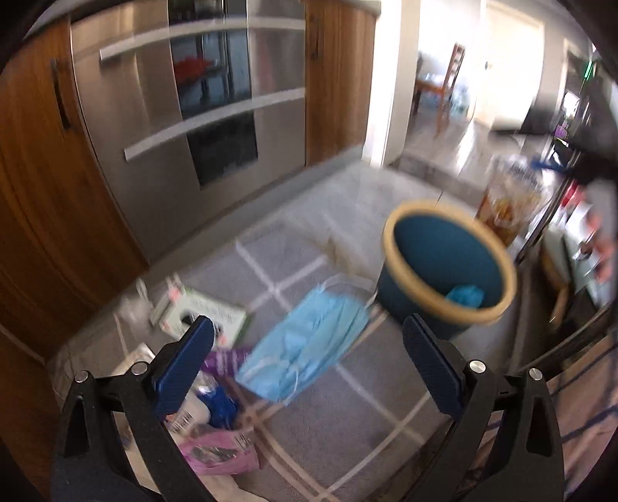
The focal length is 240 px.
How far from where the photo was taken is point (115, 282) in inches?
17.07

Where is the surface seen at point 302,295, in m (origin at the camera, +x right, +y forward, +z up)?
(-0.005, 0.321, -0.057)

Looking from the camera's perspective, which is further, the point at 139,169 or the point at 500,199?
the point at 500,199

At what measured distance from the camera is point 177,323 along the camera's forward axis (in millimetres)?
269

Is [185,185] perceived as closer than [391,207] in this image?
Yes

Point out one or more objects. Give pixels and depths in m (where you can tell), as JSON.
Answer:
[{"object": "purple wrapper", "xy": [224, 357], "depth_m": 0.222}, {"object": "light blue face mask", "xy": [305, 344], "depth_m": 0.265}, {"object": "grey checked rug", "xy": [371, 433], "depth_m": 0.199}, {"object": "pink packet", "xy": [220, 452]}]

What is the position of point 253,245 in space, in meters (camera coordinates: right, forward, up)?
(-0.085, 0.382, 0.012)

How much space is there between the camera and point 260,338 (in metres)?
0.28

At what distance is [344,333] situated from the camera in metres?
0.28

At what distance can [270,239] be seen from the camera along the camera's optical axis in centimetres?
39.1

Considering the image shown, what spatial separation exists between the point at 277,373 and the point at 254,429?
74 millimetres

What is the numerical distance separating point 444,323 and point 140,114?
2.012 feet

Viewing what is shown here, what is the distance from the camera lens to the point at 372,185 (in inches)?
36.42

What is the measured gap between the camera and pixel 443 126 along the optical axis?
1.75 m

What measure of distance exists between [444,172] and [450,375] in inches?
50.98

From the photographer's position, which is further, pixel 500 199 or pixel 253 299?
pixel 500 199

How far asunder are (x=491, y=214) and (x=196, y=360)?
0.91 meters

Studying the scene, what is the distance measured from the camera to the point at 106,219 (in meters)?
0.36
